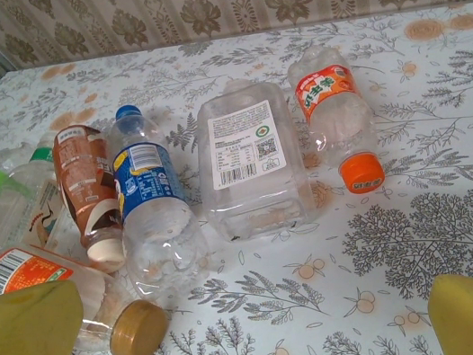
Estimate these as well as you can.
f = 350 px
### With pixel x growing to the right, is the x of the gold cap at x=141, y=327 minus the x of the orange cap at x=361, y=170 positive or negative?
negative

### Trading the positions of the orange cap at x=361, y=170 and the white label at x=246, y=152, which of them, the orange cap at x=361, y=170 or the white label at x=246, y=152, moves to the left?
the orange cap

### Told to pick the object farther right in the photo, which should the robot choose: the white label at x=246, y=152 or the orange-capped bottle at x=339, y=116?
the orange-capped bottle

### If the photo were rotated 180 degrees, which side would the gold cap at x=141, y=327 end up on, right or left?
right

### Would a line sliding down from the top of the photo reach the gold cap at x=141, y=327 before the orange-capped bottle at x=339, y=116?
no

